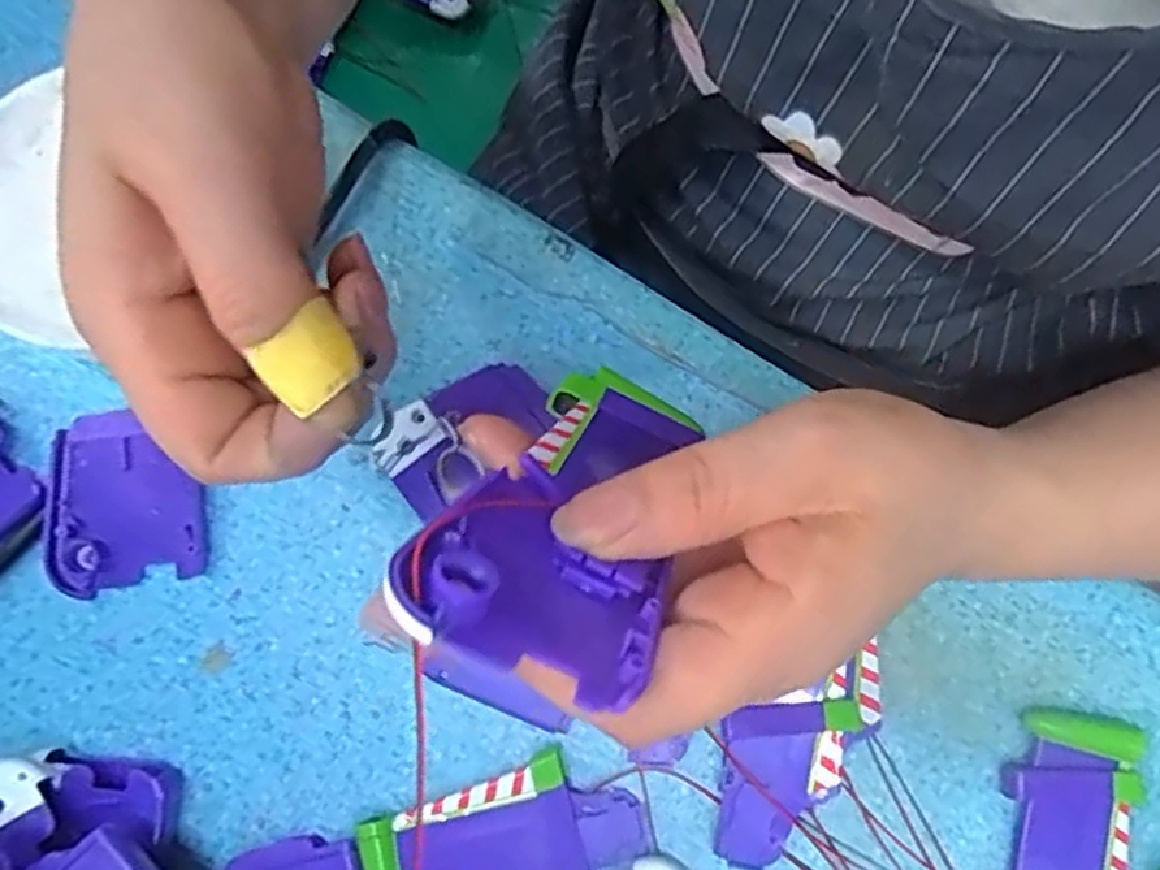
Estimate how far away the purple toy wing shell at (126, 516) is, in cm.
29.0
